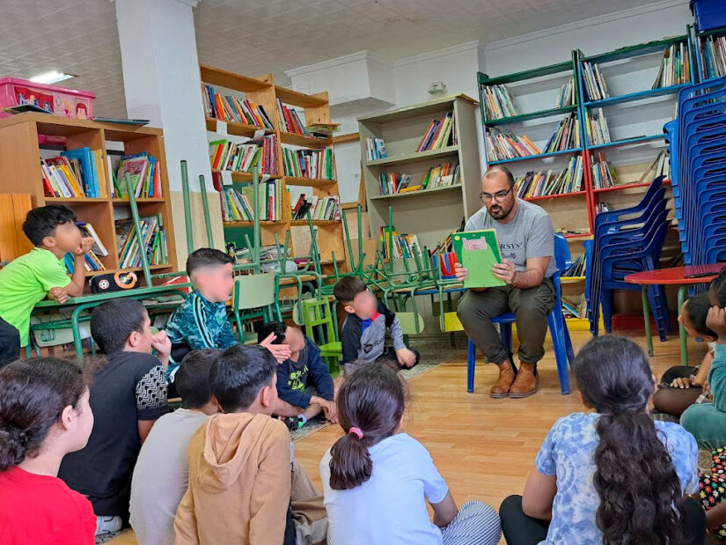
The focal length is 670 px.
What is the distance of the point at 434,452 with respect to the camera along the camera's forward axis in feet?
8.66

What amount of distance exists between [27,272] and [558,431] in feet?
8.07

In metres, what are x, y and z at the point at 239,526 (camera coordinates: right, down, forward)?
(-0.29, 0.60, 1.60)

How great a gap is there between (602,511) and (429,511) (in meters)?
1.01

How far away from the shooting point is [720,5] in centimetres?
520

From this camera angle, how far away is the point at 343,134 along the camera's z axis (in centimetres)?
711

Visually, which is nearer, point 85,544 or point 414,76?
point 85,544

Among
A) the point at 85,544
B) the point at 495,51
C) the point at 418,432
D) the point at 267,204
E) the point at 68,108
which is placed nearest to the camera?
the point at 85,544

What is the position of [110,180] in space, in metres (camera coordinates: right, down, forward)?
(-1.45, -0.53, 3.88)

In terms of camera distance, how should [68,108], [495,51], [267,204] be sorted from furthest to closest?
[495,51]
[267,204]
[68,108]

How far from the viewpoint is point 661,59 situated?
5744 mm

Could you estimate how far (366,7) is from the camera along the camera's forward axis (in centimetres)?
530

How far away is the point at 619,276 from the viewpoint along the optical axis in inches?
183

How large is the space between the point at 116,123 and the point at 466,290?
2.21 metres

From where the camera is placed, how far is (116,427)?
7.03 feet

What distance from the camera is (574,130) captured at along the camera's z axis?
589 cm

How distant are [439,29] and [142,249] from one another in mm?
3658

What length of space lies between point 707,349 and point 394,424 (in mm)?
3111

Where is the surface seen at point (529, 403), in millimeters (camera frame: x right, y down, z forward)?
(804, 634, 3233)

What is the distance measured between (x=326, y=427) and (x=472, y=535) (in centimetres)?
173

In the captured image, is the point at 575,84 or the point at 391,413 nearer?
the point at 391,413

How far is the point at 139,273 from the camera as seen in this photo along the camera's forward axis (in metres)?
4.16
